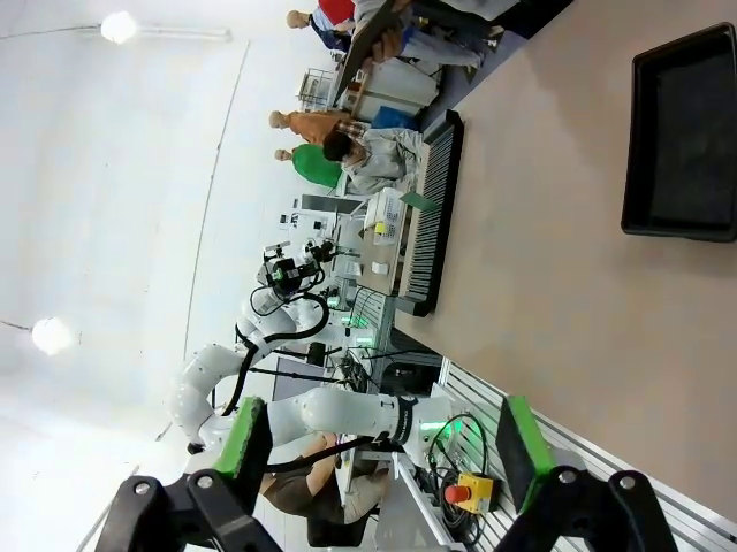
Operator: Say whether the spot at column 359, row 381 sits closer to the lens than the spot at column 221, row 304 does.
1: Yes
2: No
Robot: 1
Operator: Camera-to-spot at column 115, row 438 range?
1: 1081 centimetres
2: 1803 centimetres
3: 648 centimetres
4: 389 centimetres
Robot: 4
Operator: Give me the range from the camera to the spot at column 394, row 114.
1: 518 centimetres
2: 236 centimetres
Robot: 1
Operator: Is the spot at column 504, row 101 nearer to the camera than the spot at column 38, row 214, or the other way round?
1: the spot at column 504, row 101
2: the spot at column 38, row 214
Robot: 1
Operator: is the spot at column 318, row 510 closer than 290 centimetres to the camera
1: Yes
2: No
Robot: 1
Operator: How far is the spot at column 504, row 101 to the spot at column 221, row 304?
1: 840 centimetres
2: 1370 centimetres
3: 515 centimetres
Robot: 3
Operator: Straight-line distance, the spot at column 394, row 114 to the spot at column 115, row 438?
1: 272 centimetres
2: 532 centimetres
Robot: 2
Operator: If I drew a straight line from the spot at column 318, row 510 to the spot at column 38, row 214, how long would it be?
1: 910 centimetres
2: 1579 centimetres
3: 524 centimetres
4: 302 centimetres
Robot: 3
